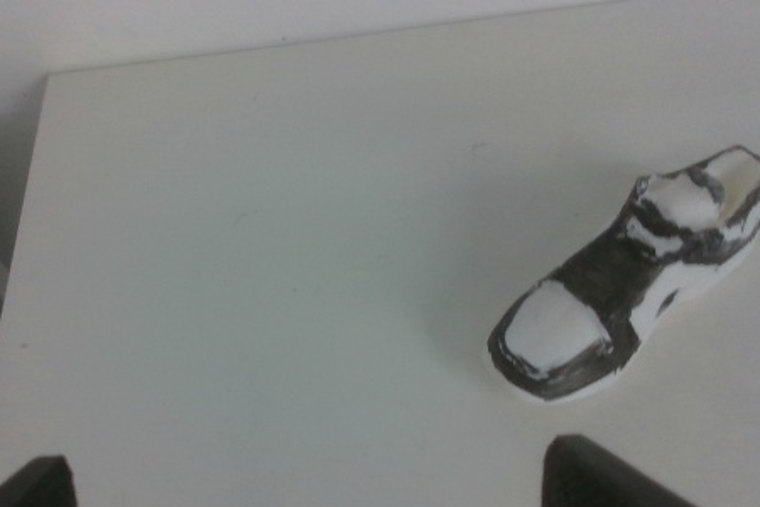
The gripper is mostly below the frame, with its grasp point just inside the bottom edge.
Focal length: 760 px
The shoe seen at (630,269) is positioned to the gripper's right.
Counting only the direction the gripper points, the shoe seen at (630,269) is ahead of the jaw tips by 23.0 cm.
